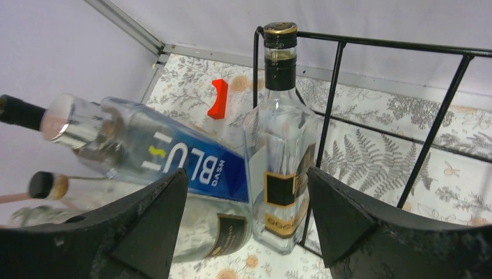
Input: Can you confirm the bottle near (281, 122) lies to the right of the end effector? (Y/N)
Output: Y
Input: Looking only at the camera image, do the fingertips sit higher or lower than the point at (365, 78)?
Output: In the camera image, the fingertips appear lower than the point at (365, 78).
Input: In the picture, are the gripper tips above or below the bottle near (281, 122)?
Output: The gripper tips appear below the bottle near (281, 122) in the picture.
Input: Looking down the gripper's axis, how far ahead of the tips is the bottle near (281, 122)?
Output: 8.8 cm more.
